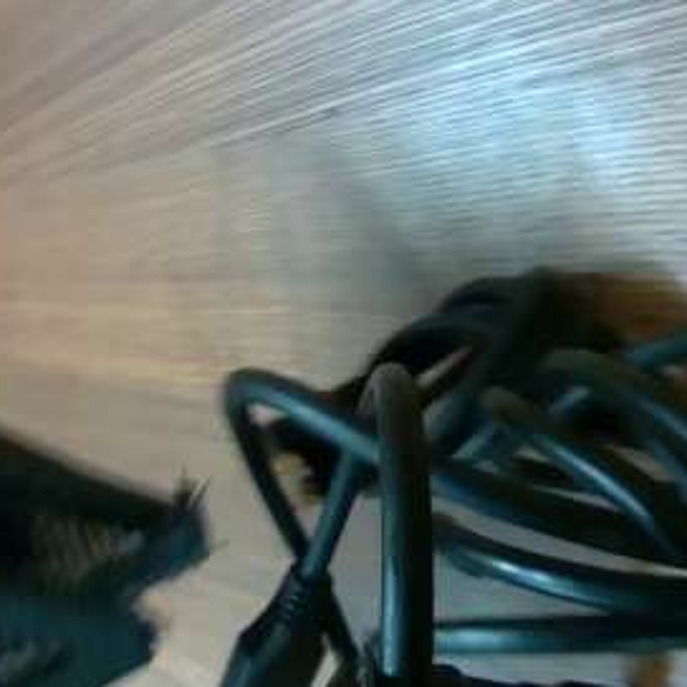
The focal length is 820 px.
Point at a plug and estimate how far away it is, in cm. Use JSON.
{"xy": [274, 665], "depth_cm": 18.2}
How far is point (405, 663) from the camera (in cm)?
8.5
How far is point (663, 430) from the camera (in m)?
0.144
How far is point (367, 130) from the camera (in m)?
0.253
